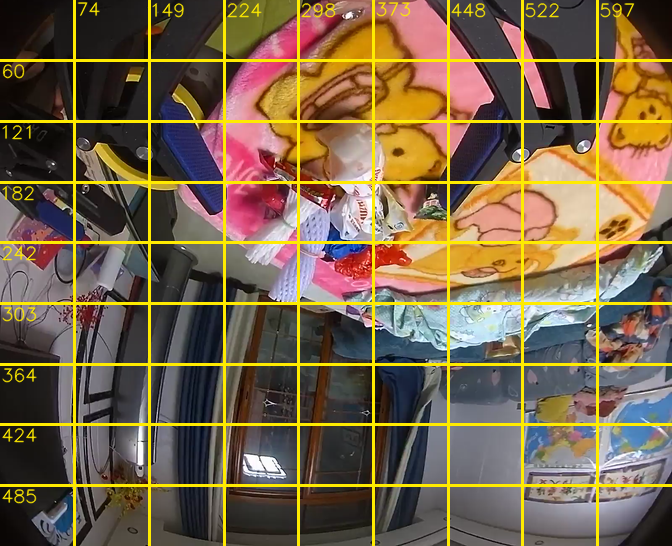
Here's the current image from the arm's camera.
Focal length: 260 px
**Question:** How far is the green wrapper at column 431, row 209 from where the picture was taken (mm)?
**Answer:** 317

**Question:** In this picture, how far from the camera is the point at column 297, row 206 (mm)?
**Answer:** 298

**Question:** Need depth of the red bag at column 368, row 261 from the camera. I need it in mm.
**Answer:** 425

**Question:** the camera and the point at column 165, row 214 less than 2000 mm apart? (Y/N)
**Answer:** Y.

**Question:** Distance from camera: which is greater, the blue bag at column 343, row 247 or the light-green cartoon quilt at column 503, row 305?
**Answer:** light-green cartoon quilt

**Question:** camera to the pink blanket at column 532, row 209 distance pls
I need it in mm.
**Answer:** 283

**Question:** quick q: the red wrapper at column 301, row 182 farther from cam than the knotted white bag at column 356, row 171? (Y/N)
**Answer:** Y.

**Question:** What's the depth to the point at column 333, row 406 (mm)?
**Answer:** 2517

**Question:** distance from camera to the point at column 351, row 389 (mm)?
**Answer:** 2682

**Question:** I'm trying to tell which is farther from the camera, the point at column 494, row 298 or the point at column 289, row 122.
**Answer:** point at column 494, row 298

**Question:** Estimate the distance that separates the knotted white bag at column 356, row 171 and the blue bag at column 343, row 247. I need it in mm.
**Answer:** 174

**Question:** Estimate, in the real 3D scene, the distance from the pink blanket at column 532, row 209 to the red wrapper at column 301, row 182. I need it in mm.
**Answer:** 321

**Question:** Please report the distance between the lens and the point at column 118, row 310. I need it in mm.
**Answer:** 1386

